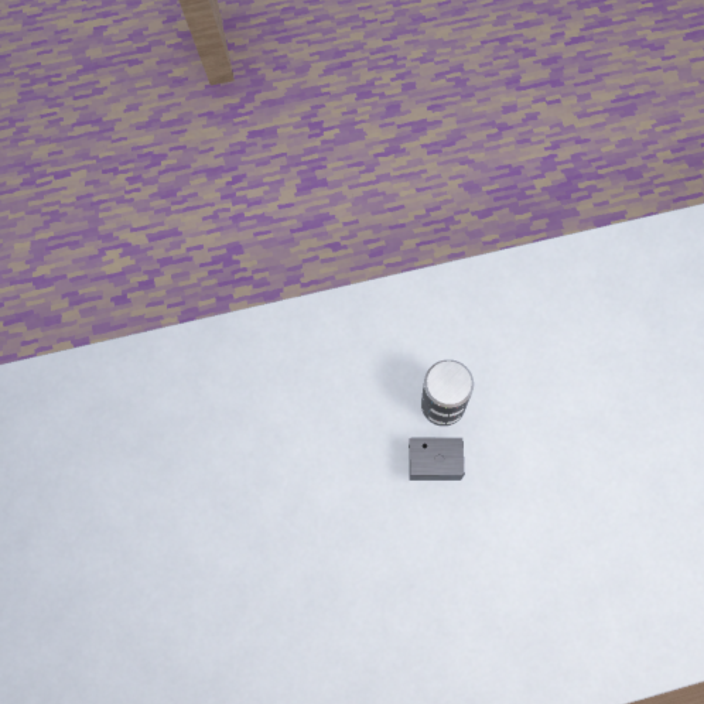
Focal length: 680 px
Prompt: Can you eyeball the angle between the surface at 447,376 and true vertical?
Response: 90 degrees

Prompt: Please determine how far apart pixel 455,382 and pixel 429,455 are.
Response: 11.5 cm

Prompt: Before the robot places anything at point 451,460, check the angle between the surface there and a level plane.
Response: 1 degree

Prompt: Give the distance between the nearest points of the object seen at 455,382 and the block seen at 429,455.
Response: 2.6 cm

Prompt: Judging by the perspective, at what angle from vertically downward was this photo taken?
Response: 19 degrees

